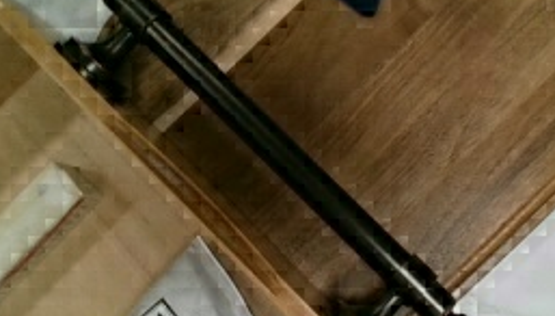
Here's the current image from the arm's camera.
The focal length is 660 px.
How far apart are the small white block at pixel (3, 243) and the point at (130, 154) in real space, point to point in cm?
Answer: 12 cm
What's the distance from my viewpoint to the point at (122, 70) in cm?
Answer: 41 cm
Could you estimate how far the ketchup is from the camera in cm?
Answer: ketchup not visible
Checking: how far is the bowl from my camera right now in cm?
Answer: not found
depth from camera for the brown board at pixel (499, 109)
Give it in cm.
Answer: 44 cm
